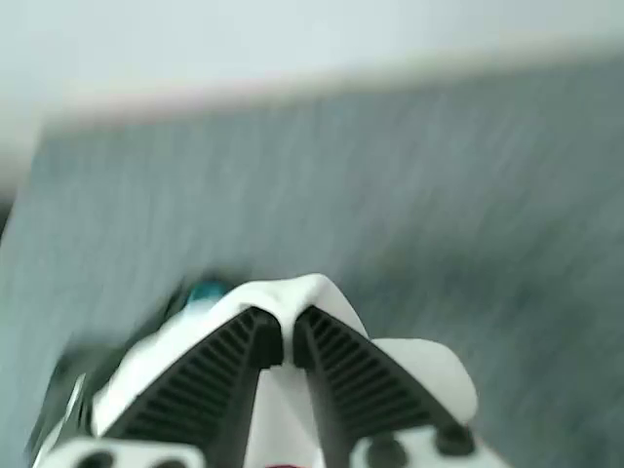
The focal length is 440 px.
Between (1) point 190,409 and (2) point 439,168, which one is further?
(2) point 439,168

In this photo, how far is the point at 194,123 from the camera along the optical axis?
0.409m

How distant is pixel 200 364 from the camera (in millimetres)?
99

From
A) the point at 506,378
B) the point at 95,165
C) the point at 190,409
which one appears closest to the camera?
the point at 190,409

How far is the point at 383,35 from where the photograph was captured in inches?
14.85

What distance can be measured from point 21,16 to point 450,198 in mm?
392

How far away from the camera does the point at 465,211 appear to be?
1.085 feet

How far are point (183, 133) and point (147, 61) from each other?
0.074 meters

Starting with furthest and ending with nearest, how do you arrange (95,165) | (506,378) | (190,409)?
(95,165), (506,378), (190,409)

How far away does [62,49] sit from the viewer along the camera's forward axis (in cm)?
40.6

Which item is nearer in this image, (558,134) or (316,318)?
(316,318)

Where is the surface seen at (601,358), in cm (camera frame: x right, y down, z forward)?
(19.8, 8.5, 29.4)

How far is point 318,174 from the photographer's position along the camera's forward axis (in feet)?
1.225

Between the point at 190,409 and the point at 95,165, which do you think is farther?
the point at 95,165

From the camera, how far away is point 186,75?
42.5 cm

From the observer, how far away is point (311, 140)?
0.385 m

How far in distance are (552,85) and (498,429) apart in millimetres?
263

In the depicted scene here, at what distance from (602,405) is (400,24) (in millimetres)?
316

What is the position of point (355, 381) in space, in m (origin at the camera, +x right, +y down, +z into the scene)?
(0.011, 0.032, 0.094)

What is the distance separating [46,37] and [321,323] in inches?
16.40

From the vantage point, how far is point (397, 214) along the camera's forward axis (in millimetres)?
349

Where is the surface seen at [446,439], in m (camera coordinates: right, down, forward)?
(0.024, 0.036, 0.076)

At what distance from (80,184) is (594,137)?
0.431 metres
